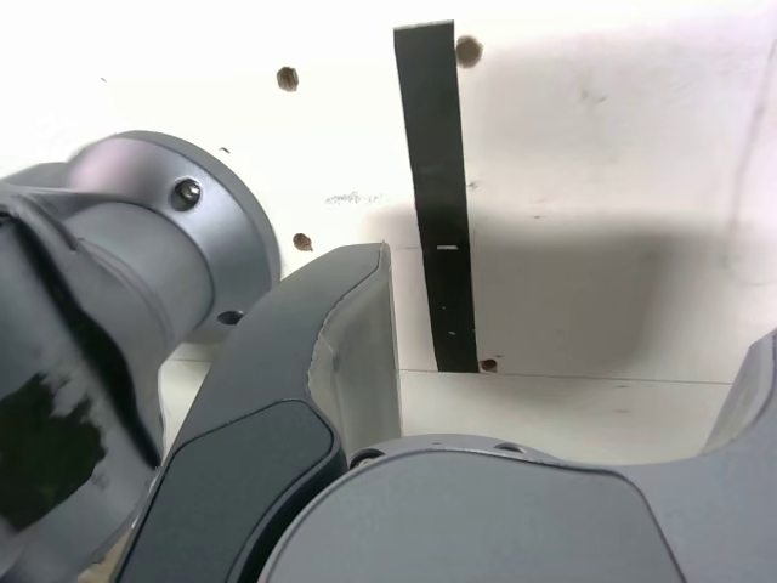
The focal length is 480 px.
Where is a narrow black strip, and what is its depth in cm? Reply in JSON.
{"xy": [425, 54], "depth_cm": 15.6}
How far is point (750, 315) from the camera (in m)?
0.183
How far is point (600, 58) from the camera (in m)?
0.147
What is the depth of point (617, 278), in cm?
18.6
